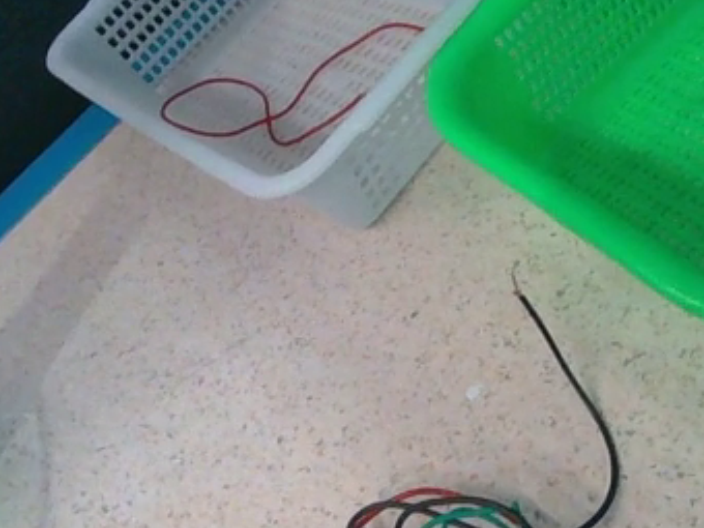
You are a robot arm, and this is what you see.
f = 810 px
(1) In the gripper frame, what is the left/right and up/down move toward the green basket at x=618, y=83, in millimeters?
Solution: Move the gripper 150 mm to the right and 82 mm down.
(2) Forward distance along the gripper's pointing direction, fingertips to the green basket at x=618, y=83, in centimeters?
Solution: About 40.6 cm along the axis.
